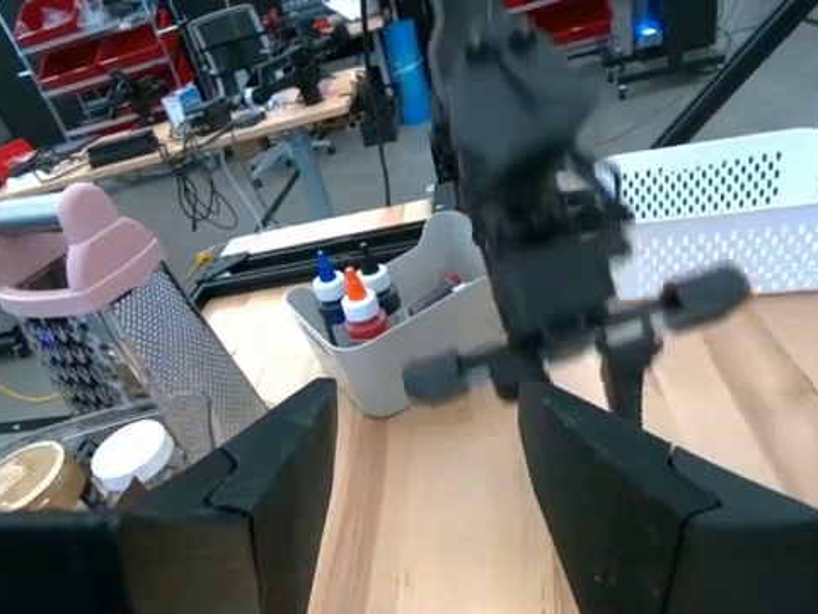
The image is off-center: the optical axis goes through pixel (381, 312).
Operator: How far and in which direction is the small bottle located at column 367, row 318 from the gripper's fingertips? Give it as x, y, z in millimetres using camera axes x right, y up, z backward.
Robot: (-21, 15, -309)
